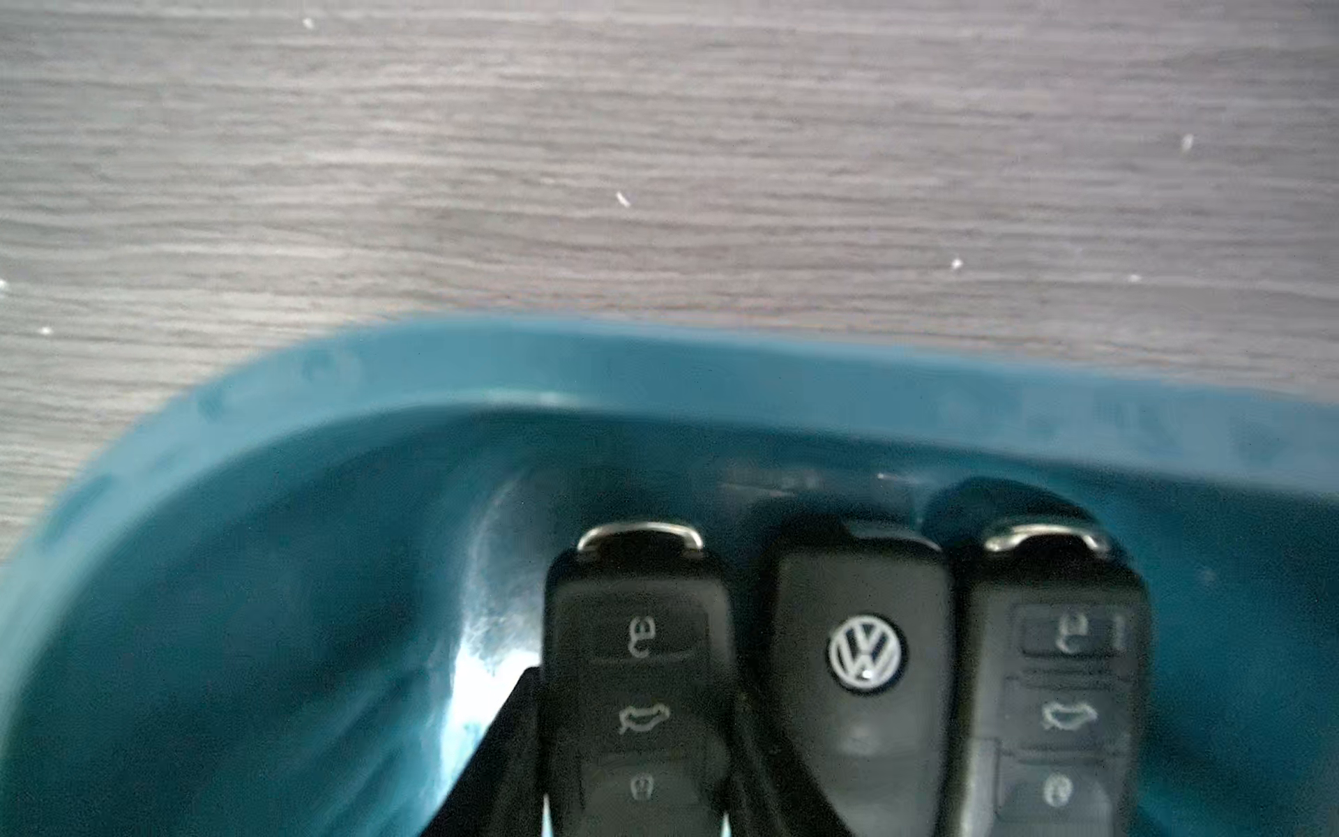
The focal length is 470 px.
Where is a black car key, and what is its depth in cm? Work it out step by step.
Position in the image: (639, 632)
Endpoints: (543, 679), (735, 679)
Apparent size = 735 - 543 = 192 px
Physical size ≈ 3.1 cm
Distance from the camera = focal length · physical size / apparent size = 470 · 3.1 / 192 = 7.6 cm
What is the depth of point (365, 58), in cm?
9.2
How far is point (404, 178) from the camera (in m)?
0.094
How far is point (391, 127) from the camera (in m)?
0.093
